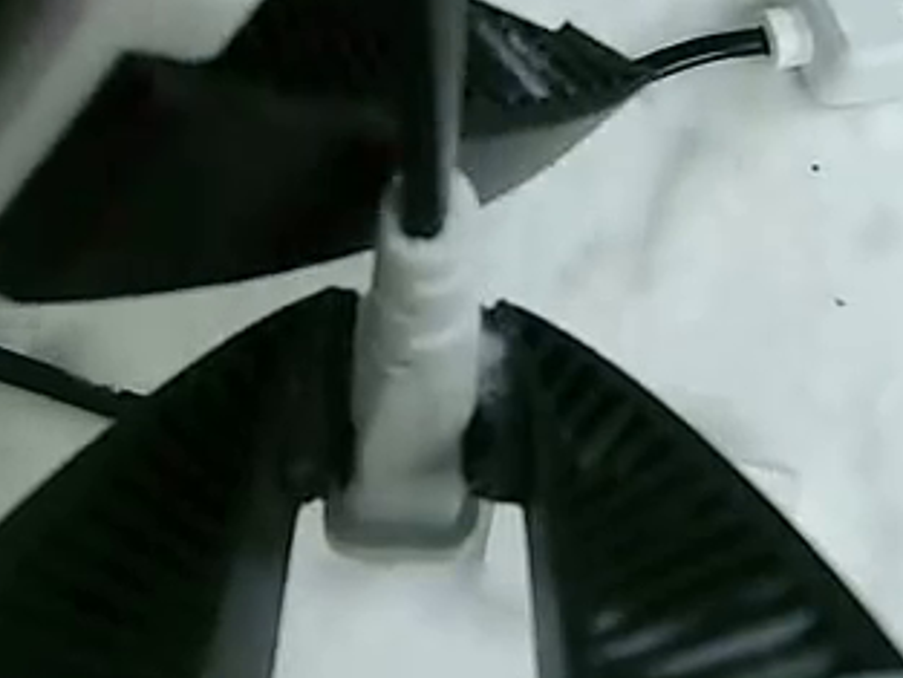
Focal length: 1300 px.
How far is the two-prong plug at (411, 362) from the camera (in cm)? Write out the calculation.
Real span ≈ 1.3 cm
Edges: (356, 355), (488, 373)
Span in the image = sqrt((488 - 356)^2 + (373 - 355)^2) = 133 px
Distance from the camera = focal length * real span / span in the image = 1300 * 1.3 / 133 = 12.7 cm
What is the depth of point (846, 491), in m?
0.221
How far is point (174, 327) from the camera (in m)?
0.227
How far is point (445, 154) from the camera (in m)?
0.107
